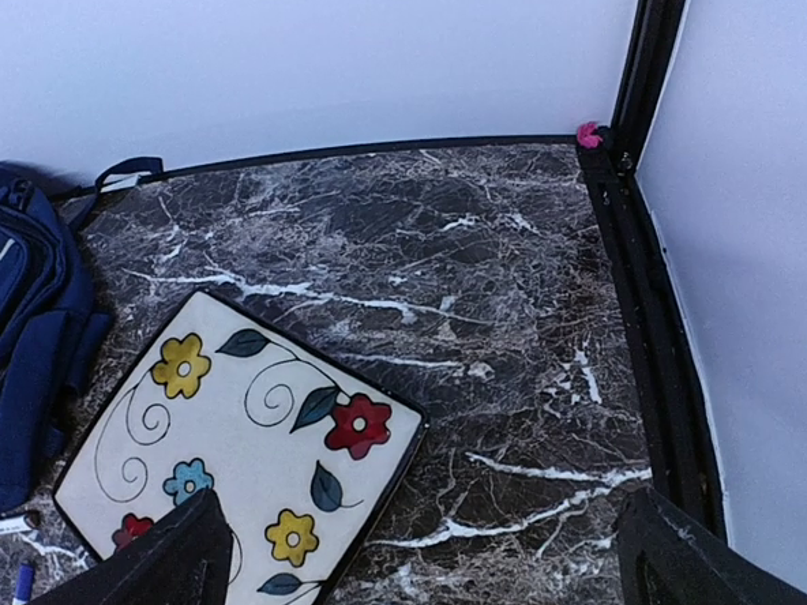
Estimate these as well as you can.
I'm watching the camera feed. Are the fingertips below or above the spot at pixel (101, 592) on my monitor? above
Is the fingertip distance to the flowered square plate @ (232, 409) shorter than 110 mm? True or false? false
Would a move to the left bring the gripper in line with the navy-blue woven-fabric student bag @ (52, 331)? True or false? true
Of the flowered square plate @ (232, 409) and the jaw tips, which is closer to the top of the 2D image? the flowered square plate @ (232, 409)
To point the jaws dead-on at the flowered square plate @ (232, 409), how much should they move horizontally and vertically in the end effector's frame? 129 mm to the left and 109 mm down
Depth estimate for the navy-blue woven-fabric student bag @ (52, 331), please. 284 mm
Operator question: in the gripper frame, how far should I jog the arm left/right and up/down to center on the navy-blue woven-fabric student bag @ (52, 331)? 291 mm to the left and 65 mm down
